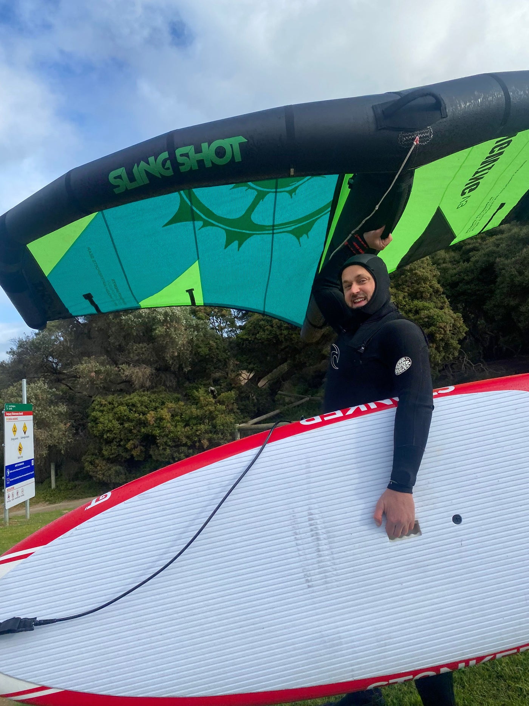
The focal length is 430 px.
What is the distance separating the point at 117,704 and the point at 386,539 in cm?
118

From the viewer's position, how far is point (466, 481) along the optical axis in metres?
1.71

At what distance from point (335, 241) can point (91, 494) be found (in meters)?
13.8

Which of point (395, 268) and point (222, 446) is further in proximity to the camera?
point (395, 268)

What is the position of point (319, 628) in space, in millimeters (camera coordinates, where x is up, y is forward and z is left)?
(-1029, 1598, -204)

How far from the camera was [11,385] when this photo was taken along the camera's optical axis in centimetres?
1599

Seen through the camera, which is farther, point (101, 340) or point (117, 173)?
point (101, 340)

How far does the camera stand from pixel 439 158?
1855 mm

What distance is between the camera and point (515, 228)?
44.9ft

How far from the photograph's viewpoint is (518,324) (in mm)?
13500

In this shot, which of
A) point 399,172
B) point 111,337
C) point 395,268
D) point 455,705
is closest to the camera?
point 455,705

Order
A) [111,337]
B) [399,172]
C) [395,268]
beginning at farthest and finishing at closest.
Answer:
[111,337] → [395,268] → [399,172]

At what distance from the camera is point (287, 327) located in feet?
50.3

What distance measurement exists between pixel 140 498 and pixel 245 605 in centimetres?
61

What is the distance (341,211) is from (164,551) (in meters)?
2.10

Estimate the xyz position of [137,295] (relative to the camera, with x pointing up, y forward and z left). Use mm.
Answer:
(400, 2982, 884)

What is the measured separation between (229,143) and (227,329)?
1555cm

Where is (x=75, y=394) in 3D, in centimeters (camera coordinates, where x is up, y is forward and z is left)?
(-161, 1656, 734)

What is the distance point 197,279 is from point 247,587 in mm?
2077

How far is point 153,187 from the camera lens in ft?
6.02

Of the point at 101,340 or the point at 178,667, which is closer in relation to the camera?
the point at 178,667

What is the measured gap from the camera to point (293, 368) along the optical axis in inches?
658

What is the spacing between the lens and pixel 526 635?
160 cm
